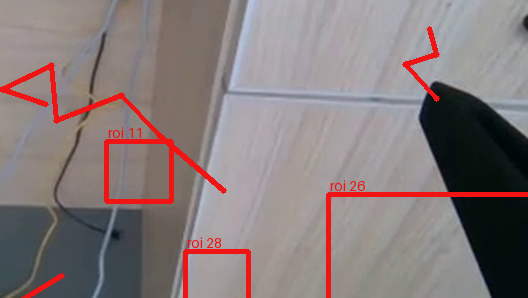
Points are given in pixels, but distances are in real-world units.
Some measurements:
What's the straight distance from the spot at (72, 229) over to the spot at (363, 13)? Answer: 92.1cm
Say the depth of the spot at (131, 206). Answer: 120.4cm
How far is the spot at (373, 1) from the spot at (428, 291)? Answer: 31.9cm
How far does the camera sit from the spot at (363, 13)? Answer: 37.7cm
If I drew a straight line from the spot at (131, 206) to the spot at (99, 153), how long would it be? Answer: 16.7cm
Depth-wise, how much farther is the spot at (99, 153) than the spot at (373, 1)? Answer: 71.2cm
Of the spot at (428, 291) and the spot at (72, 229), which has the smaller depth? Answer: the spot at (428, 291)
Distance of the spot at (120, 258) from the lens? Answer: 114.9cm
